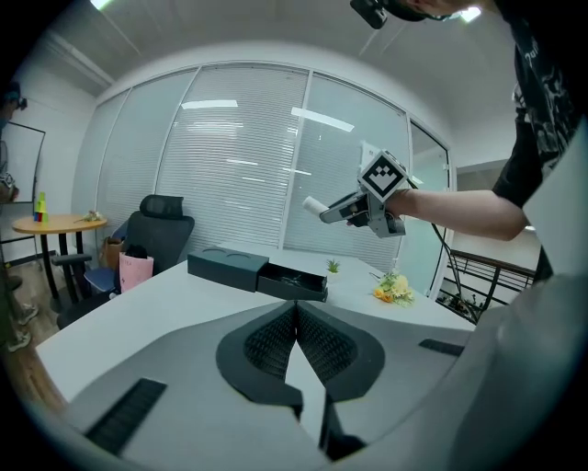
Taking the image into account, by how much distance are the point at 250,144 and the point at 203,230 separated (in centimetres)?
73.0

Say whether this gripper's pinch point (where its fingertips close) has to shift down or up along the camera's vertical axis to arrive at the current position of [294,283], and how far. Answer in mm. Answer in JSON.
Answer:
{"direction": "down", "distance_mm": 118}

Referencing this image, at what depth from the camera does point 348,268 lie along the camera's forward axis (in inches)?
30.76

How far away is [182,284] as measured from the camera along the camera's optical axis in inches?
12.73

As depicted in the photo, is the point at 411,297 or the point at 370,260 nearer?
the point at 411,297

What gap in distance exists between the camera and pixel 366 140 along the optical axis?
100.7 centimetres

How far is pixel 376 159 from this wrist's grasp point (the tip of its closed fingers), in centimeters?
23.2

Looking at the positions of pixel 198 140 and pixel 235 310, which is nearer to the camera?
pixel 235 310

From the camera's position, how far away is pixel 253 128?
0.884 m

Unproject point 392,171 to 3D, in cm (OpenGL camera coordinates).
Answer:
(15.8, 10.3, -18.7)

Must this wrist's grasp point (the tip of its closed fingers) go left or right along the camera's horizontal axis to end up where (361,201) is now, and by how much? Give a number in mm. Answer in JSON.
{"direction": "right", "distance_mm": 120}

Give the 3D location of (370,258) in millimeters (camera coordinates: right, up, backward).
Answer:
(668, -212, -1138)

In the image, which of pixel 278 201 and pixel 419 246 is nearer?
pixel 278 201

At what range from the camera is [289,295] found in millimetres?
370

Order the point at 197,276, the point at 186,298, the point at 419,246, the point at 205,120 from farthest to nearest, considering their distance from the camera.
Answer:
the point at 419,246
the point at 205,120
the point at 197,276
the point at 186,298

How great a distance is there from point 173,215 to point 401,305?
1324 mm

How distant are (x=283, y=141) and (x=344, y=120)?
0.597 meters

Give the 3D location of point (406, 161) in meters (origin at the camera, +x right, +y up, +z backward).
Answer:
(1.117, 0.742, -1.082)

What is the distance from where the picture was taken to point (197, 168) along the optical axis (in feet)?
2.853

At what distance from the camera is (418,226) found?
1.324m

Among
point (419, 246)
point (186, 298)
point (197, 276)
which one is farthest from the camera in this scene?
point (419, 246)

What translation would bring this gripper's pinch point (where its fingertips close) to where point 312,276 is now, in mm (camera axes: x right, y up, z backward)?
(54, -94, -369)

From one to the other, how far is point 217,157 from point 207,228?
0.538 metres

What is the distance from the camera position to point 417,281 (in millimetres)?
1425

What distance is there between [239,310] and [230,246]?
0.593 m

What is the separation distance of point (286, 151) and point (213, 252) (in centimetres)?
86.9

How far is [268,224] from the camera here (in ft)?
3.248
